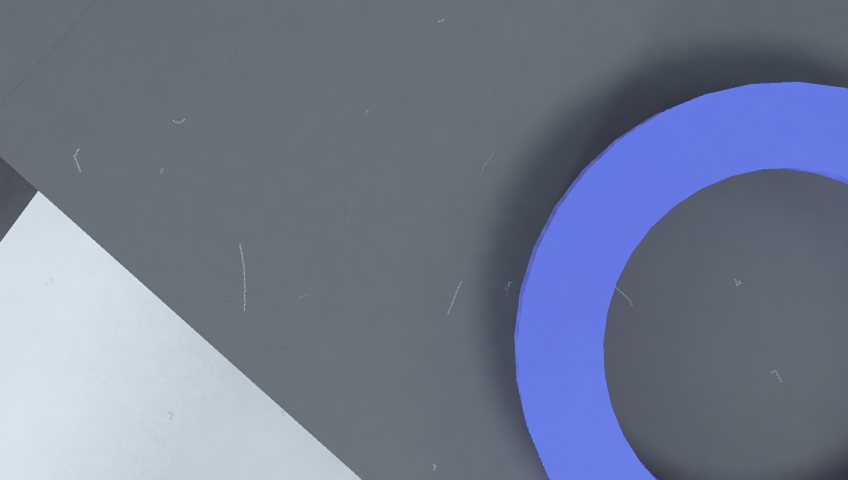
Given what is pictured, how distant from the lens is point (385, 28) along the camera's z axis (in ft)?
2.296

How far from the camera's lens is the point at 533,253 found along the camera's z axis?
27.20 inches

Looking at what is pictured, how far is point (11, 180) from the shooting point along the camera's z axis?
0.899 m

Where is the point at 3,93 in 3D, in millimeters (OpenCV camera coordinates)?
(-90, -31, 700)

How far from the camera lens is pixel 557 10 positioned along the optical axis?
27.55 inches

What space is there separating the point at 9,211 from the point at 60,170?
250 mm

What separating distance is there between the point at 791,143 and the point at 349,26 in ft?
0.322

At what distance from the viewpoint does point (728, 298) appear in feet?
2.299

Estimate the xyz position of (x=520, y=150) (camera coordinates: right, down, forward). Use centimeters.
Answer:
(2.1, -1.9, 70.0)

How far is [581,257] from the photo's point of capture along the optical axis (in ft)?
2.220

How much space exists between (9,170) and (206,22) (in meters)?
0.193

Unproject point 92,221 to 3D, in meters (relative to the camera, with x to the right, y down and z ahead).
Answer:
(-0.071, -0.004, 0.701)

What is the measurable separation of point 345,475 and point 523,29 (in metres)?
0.310

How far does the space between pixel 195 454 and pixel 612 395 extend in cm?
30.5

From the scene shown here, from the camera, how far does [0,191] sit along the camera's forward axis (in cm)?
89.3

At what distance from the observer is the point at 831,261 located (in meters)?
0.701

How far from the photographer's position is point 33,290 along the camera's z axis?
983 mm

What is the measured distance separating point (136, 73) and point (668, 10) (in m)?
0.114
